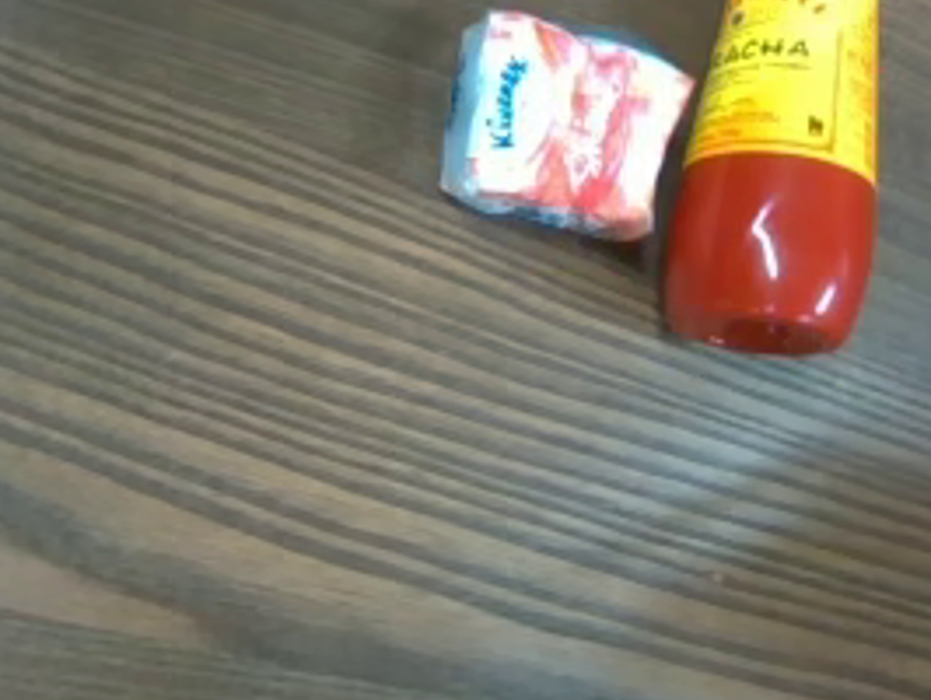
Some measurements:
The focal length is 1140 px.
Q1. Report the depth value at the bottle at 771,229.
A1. 33.4 centimeters

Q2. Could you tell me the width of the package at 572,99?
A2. 6.6 centimeters

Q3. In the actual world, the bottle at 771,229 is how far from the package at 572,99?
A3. 7.0 centimeters

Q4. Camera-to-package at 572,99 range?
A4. 33.5 centimeters

